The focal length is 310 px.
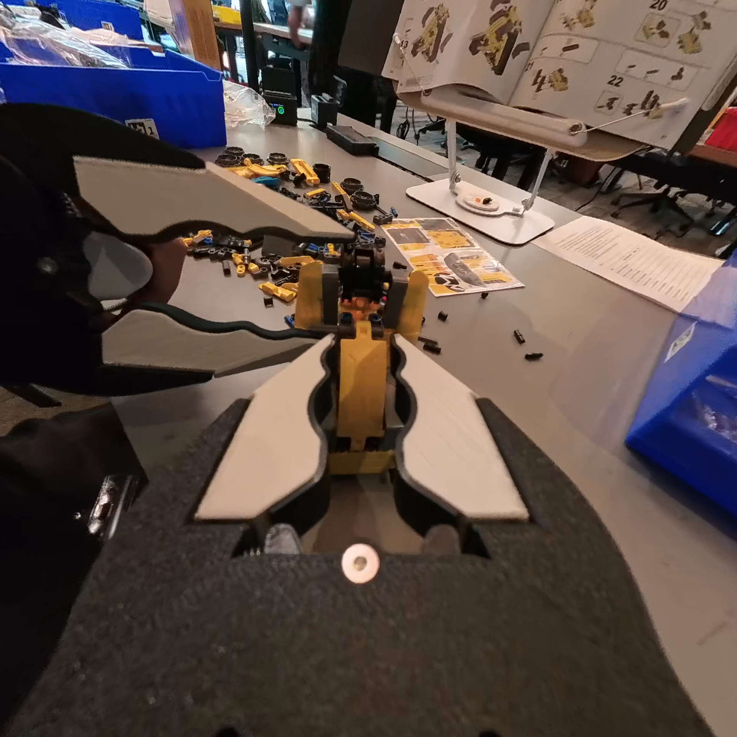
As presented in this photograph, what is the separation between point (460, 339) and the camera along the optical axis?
301mm

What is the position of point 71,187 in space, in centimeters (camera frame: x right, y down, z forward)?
(-10.1, -6.2, 10.6)

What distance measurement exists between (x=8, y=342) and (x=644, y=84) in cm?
53.8

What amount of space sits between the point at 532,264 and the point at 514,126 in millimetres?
164

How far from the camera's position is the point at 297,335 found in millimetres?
145

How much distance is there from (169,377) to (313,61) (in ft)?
7.193

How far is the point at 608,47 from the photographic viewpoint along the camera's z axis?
0.316 meters

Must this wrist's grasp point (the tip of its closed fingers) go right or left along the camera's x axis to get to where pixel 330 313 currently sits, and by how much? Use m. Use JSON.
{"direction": "left", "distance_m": 0.019}

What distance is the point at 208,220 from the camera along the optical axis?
0.121 meters

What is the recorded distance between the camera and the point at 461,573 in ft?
0.167

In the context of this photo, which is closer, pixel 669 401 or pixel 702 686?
pixel 702 686

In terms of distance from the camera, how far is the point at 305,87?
111.66 inches

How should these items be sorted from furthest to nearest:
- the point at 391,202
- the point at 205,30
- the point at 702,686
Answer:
1. the point at 205,30
2. the point at 391,202
3. the point at 702,686

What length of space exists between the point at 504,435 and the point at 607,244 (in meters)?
0.581

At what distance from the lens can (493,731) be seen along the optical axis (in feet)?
0.121

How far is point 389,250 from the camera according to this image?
1.309 ft

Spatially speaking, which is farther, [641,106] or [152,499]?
[641,106]

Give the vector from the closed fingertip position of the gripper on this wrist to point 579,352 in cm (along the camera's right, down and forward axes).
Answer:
(21.2, -0.2, 15.7)

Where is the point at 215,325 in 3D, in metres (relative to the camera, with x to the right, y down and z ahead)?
(-0.068, -0.019, 0.138)

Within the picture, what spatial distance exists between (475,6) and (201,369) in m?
0.488

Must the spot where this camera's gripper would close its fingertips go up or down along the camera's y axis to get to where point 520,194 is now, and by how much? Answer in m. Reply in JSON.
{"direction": "up", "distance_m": 0.330}

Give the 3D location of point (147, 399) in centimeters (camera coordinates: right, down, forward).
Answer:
(-15.4, 2.2, 21.5)

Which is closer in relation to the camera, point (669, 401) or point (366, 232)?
point (669, 401)

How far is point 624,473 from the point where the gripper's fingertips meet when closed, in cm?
21.8

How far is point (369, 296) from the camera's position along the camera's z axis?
0.158m

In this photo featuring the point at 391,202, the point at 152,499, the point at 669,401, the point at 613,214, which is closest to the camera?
the point at 152,499

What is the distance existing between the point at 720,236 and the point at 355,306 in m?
4.358
